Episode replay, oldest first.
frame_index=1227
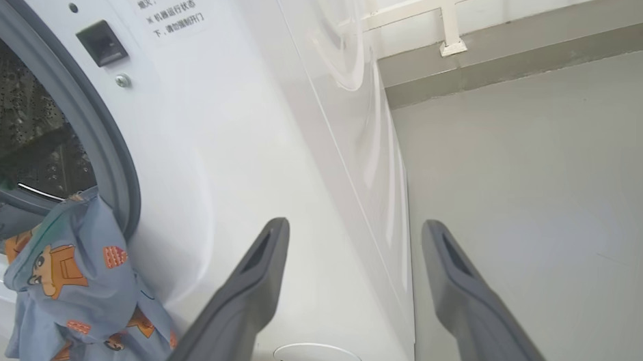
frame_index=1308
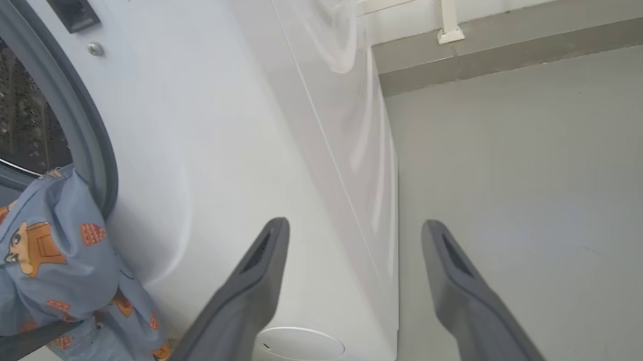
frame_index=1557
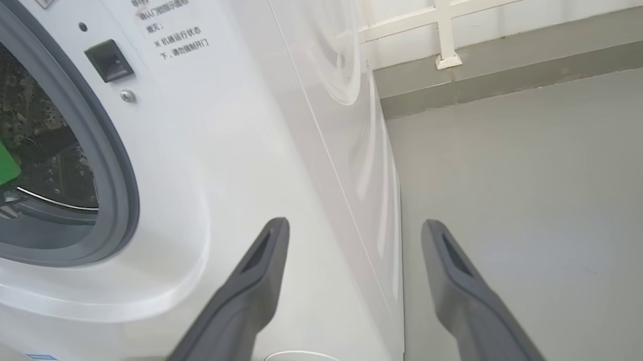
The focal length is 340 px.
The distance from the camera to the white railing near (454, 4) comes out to 74.3 cm.
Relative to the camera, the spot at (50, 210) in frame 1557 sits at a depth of 40.0 cm.
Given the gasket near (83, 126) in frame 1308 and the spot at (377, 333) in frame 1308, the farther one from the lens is the spot at (377, 333) in frame 1308.
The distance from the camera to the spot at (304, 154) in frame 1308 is 19.7 cm.
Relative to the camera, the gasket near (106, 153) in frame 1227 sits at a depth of 23.7 cm.
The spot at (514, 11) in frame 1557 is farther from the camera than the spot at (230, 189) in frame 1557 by 56.2 cm.
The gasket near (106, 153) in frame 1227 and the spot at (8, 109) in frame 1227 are 39.1 cm apart.
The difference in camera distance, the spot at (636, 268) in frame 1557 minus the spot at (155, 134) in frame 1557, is 17.4 cm.
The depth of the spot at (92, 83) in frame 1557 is 20.7 cm.
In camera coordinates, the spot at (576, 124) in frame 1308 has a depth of 56.7 cm.
